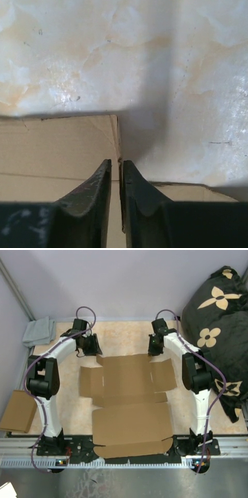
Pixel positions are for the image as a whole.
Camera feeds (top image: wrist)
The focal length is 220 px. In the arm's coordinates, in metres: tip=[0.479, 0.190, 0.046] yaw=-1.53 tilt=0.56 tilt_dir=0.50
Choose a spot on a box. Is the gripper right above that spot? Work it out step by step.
Box: at (25, 146)
Where the gripper would land: (124, 151)
Error right in the picture ≈ -0.091 m
Error up in the picture ≈ -0.007 m (measured parallel to the ground, though from here the point appears above the landing spot)
Picture right, in the arm's axes = (cos(yaw), sin(yaw)) = (cos(-1.53), sin(-1.53)) = (0.041, -0.999)
Picture up, in the arm's axes = (-sin(yaw), cos(yaw)) = (0.999, 0.041)
Move = error right × picture right + error up × picture up = -0.091 × (0.041, -0.999) + (-0.007) × (0.999, 0.041) = (-0.011, 0.091) m
New position = tip + move = (0.479, 0.190) + (-0.011, 0.091) = (0.468, 0.281) m
Length of the move = √((-0.011)² + 0.091²) = 0.092 m
Lined up (within 0.02 m)? 0.092 ≥ 0.02, so no
